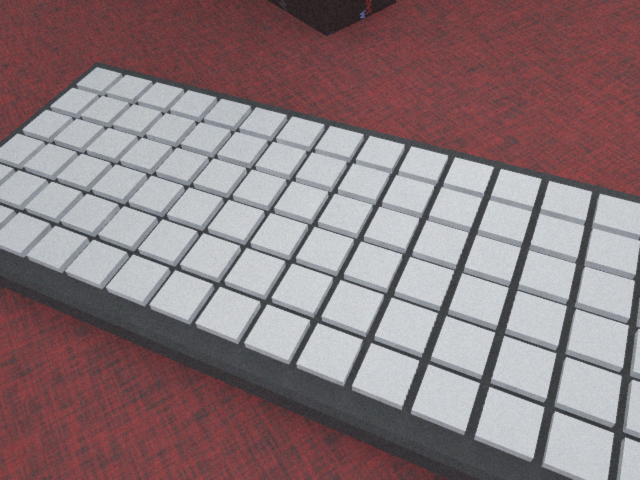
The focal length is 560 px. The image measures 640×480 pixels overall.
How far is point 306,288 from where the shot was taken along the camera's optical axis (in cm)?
19.6

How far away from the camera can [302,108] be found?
0.948 feet

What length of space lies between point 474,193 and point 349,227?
53mm

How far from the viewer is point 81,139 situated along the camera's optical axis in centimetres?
25.5

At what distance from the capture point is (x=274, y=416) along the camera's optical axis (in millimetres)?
185

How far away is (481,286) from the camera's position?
19.3cm

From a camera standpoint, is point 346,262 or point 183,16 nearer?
point 346,262

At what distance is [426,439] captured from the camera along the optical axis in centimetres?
16.3

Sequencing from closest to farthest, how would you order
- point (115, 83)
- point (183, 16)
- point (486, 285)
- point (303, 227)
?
1. point (486, 285)
2. point (303, 227)
3. point (115, 83)
4. point (183, 16)

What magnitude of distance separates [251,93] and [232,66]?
0.096 ft

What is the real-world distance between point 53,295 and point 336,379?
10.9 centimetres

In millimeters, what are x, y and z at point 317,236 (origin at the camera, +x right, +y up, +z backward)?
(-1, 1, -211)

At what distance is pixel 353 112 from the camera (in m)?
0.285

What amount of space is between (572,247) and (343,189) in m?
0.088

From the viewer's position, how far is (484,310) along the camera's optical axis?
186mm

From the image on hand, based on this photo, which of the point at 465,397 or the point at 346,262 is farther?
the point at 346,262

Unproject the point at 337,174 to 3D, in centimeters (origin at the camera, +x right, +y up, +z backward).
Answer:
(0.7, 2.7, -23.2)
